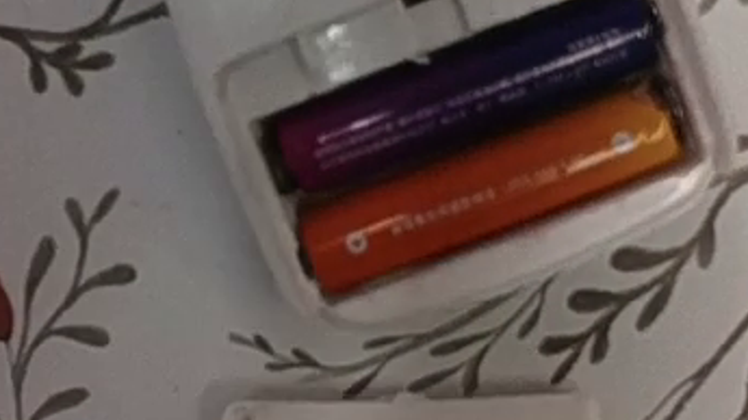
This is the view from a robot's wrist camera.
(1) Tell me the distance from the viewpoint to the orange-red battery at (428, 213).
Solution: Around 79 millimeters.
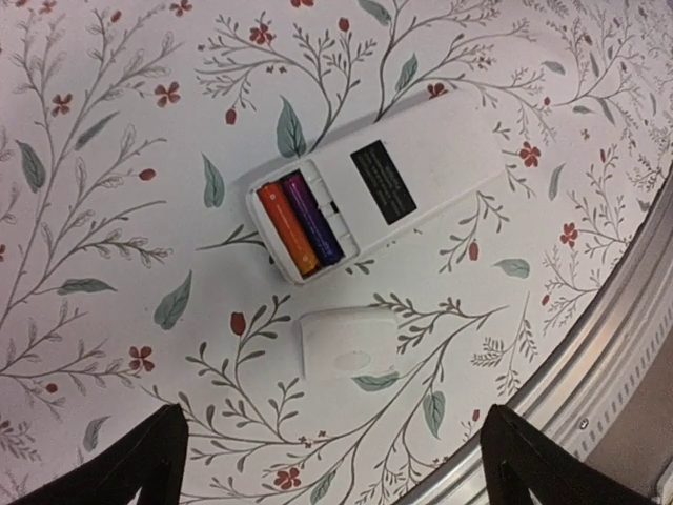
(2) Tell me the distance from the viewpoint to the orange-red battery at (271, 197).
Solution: Around 156 millimeters.
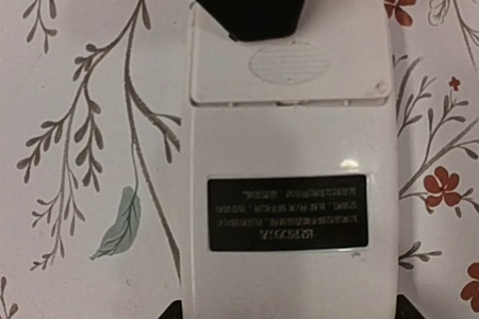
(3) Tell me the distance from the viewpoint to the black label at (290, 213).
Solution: Around 81 millimeters.
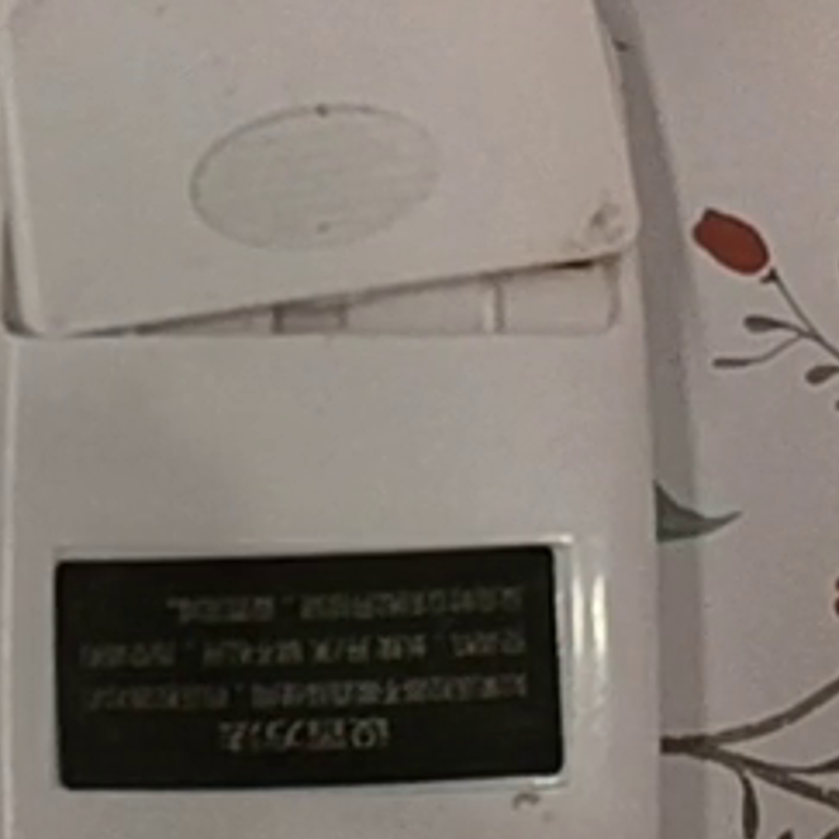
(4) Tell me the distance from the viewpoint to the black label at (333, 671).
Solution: Around 83 millimeters.
